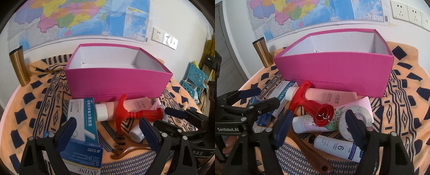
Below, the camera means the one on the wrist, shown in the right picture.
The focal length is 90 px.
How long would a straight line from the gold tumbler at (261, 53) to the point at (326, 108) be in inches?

About 21.0 inches.

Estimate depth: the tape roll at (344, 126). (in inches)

About 5.3 inches.

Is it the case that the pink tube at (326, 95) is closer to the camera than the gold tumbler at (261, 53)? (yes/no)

Yes.

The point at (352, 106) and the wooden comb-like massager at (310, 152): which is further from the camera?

The point at (352, 106).

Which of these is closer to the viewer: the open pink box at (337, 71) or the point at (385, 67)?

The point at (385, 67).

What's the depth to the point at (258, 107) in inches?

About 3.8 inches.

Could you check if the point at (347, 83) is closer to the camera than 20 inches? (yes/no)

Yes.

